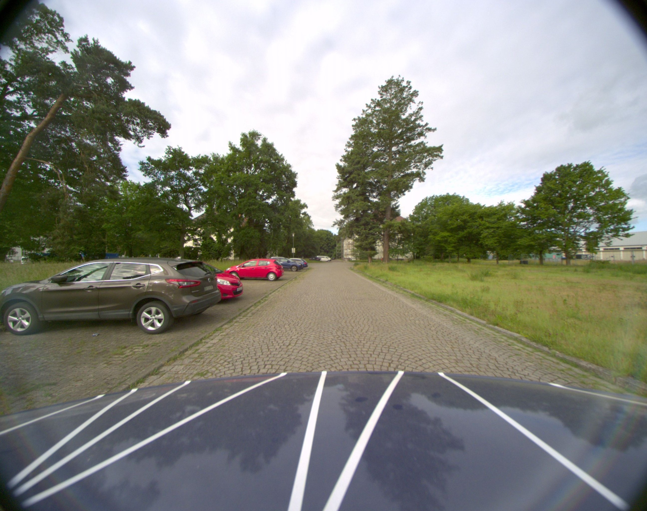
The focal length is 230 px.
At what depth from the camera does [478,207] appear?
127 ft

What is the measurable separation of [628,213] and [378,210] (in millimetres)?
26677

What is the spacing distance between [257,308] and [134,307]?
3632 mm

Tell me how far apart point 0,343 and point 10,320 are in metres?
0.52

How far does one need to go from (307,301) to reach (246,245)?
120ft

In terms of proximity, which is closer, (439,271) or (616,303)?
(616,303)

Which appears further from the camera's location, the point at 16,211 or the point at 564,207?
the point at 564,207

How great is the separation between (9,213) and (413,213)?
228 feet

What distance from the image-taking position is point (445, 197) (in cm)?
5707

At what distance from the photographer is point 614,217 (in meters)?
21.3

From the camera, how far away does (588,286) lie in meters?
11.3

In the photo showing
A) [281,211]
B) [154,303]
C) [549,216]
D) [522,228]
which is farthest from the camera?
[281,211]

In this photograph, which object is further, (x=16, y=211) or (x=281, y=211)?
(x=281, y=211)

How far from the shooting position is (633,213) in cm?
2074

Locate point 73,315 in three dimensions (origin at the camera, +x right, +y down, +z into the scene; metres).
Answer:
(-5.04, 1.16, 4.55)

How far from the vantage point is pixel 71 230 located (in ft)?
63.1

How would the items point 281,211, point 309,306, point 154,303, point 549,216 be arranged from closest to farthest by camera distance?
point 154,303, point 309,306, point 549,216, point 281,211

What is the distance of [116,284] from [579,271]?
3064 cm

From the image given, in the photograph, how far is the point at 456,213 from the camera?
3909cm

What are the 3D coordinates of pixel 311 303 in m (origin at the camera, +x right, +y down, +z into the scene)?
(-0.47, 1.62, 8.09)

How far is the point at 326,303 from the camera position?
8.09m

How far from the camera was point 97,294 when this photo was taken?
181 inches

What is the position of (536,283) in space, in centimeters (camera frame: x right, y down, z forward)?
(1140, 139, 1225)
